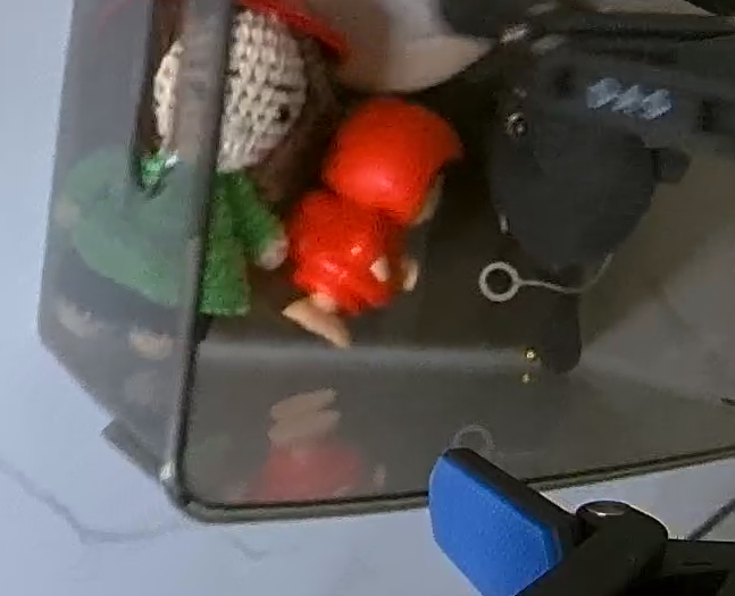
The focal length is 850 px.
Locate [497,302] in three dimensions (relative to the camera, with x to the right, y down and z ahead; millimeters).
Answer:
(59, 2, 383)

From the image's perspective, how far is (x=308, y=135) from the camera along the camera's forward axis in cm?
28.4

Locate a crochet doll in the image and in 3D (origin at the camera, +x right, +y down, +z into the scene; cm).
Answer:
(261, 97), at (-3.1, -6.2, 25.9)

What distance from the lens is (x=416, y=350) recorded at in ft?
1.174

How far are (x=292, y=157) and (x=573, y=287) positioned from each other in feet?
0.560

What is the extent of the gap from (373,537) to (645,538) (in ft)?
0.835

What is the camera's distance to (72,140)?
0.241m

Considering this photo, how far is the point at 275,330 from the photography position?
0.315m

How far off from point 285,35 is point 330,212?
0.062 m

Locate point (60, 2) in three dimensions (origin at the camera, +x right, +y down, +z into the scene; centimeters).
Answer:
(-9.5, -9.5, 25.0)

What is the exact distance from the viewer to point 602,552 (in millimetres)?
95

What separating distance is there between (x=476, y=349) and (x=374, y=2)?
0.559 ft

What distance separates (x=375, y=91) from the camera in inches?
11.49

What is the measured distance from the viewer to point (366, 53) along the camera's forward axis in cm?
27.4

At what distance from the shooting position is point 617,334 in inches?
15.81

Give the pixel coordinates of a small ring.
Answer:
[486, 282]
